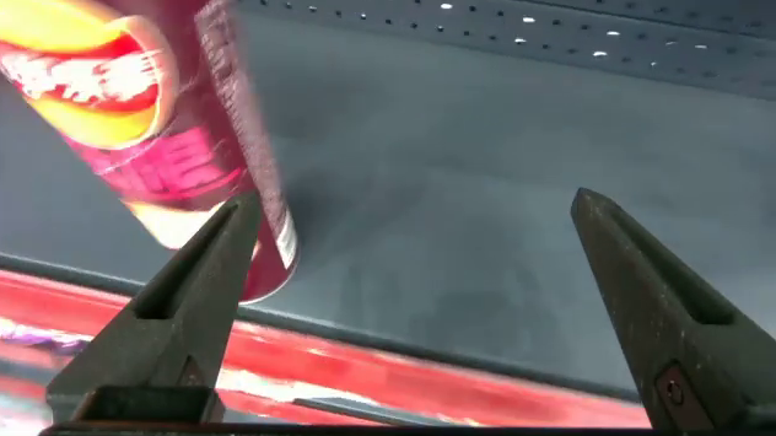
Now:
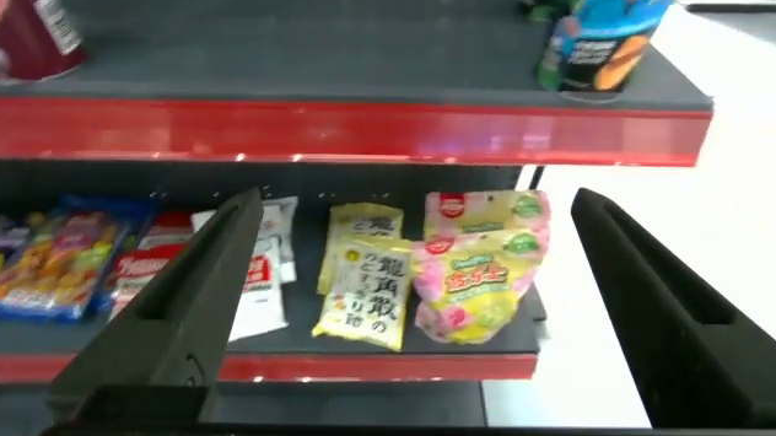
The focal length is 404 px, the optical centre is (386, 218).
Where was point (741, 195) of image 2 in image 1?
out of view
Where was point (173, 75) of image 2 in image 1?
[412, 316]
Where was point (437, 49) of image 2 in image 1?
hidden
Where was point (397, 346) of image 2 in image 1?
out of view
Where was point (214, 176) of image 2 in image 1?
hidden
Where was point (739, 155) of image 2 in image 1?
out of view
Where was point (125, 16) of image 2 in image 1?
[321, 144]
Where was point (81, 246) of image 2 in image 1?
hidden
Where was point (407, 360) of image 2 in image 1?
out of view
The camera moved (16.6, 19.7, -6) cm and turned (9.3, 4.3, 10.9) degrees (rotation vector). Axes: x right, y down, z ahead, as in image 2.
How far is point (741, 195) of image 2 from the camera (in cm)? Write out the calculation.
Same point in image 1: out of view, so can't triangulate
Depth ≈ 164.0 cm
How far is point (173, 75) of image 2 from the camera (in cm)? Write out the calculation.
Same point in image 1: (412, 316)
Lens distortion: small
With the camera's turn undone = (412, 316) rotated by (-9.3, -4.3, -10.9) degrees = (408, 384)
Disparity in y = 384 − 75 = 309 px
Pixels from centre = 384 − 218 = 166 px
Depth = (focal length × move down − pixels from centre × move ahead) / disparity = (404 × 19.7 − 166 × (-6)) / 309 = (7958.8 − (-996)) / 309 = 8954.8 / 309 = 29.0 cm
